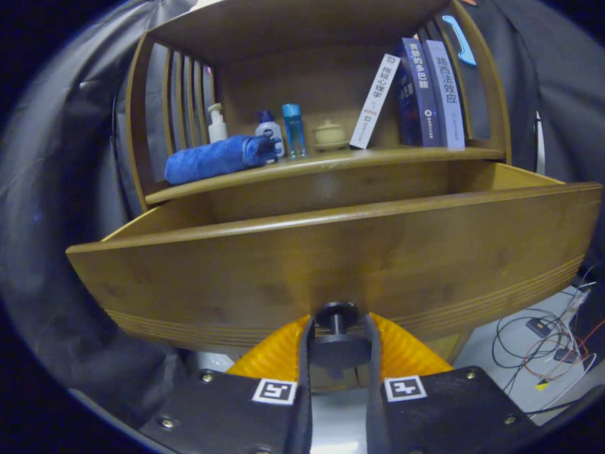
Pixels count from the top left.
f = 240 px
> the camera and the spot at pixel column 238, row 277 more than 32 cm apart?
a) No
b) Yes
a
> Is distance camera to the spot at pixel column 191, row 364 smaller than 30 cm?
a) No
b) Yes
a
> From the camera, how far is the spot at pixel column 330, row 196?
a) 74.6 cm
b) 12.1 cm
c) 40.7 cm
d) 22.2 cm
c
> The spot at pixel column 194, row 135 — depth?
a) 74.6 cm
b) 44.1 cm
b
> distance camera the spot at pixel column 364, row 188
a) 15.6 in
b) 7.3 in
a
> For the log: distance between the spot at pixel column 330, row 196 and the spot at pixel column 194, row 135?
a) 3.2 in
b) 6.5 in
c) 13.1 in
c
